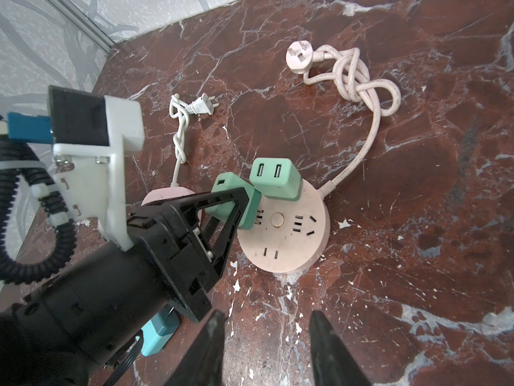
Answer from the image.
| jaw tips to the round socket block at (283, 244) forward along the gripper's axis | 12 centimetres. |
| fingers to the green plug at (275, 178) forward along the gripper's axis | 12 centimetres. |
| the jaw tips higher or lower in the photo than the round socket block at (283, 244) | Lower. |
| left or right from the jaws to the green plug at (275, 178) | Right. |
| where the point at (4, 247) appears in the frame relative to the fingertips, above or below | Above. |
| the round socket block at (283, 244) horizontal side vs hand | Right. |
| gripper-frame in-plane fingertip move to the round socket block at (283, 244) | Right by 2 centimetres, down by 5 centimetres. |
